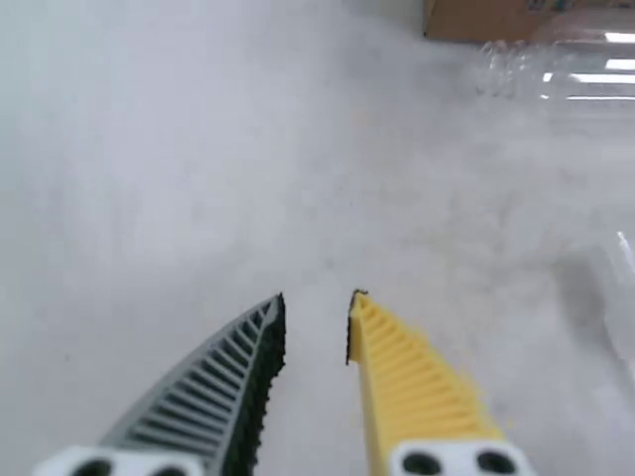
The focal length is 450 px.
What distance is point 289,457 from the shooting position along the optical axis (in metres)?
0.15

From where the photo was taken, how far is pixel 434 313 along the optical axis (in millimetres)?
165

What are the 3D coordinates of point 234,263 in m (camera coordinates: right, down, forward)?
(-0.032, 0.009, 0.171)

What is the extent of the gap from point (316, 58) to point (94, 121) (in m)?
0.10

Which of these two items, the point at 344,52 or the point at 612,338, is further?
the point at 344,52

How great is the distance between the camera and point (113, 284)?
0.554ft

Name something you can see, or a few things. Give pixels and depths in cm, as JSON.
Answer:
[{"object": "white table", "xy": [149, 149], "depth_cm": 18.6}]

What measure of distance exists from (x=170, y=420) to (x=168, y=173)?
0.12 meters

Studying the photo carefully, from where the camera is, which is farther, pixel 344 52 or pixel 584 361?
pixel 344 52

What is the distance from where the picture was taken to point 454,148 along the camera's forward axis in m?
0.18

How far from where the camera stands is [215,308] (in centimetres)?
16.6

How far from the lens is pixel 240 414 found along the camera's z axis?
0.285 feet

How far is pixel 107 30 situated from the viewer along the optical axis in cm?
20.4

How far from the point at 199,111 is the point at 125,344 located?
0.10m

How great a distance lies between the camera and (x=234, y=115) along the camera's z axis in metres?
0.19

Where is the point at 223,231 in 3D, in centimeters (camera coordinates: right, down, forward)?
(-3.7, -0.3, 17.5)

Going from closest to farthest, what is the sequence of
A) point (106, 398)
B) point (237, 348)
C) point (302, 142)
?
point (237, 348), point (106, 398), point (302, 142)

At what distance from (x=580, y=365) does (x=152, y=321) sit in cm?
15.6
